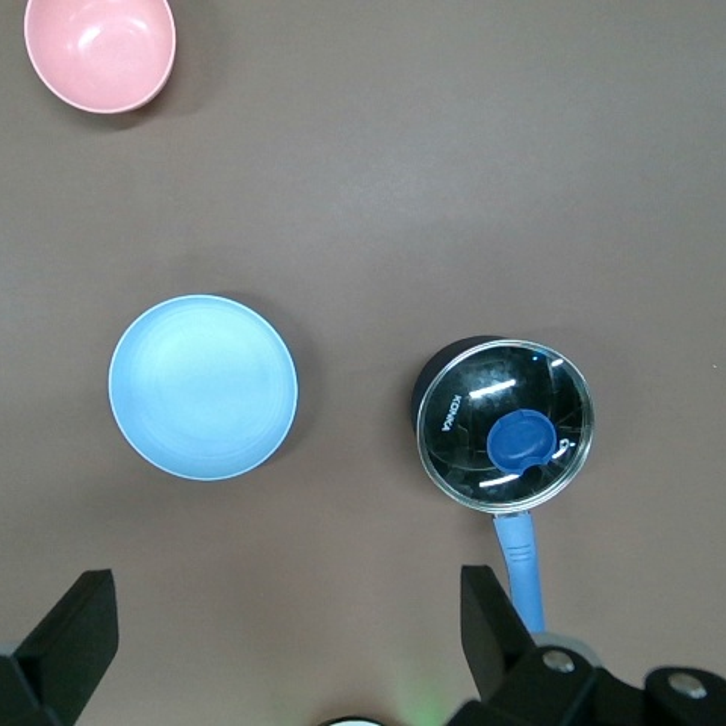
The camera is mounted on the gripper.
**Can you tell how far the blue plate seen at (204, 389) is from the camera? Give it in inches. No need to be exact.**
25 inches.

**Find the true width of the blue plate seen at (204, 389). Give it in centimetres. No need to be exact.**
20 centimetres.

